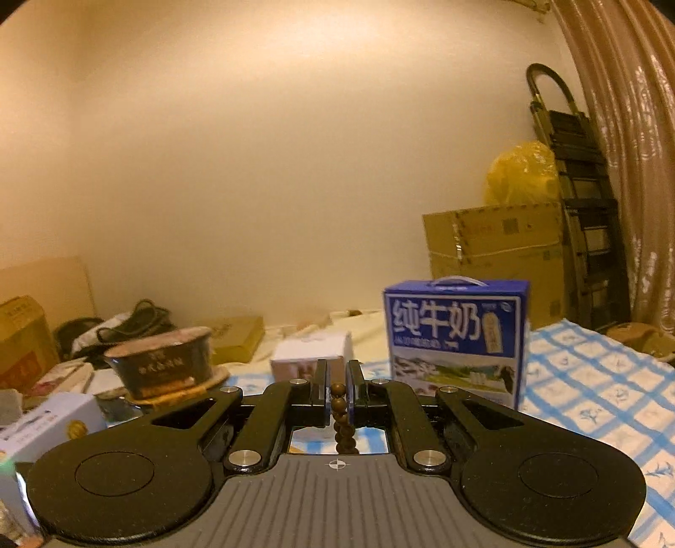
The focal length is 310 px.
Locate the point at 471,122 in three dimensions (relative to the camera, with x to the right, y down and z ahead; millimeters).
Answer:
(630, -787, 1218)

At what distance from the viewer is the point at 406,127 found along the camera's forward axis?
1.217 meters

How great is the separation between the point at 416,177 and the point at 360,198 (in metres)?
0.262

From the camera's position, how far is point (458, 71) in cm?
116.9

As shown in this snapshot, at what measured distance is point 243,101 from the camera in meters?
1.155

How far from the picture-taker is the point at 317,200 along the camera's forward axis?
1267 mm

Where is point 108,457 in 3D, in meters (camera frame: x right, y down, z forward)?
(-0.049, 0.035, 0.047)

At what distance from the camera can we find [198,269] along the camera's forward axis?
128.4 cm

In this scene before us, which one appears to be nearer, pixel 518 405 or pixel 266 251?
pixel 518 405

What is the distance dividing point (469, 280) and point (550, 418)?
12.93 inches

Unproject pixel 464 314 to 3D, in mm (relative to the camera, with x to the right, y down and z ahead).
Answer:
(180, 33, 418)

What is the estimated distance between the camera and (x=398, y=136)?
1.224 metres

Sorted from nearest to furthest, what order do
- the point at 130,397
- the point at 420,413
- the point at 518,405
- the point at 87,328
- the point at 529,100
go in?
1. the point at 420,413
2. the point at 518,405
3. the point at 130,397
4. the point at 87,328
5. the point at 529,100

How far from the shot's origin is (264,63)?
1123mm

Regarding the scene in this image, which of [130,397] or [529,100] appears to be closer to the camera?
[130,397]

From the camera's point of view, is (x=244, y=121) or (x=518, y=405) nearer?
(x=518, y=405)

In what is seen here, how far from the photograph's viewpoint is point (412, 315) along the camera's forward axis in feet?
1.564

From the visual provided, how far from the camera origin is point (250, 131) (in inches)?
46.77

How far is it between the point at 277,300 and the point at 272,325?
111 millimetres

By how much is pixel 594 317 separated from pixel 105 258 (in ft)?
8.035

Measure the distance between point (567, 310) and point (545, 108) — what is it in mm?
1024

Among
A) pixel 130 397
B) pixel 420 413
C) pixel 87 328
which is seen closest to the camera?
pixel 420 413

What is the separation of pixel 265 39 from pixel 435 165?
0.999 m
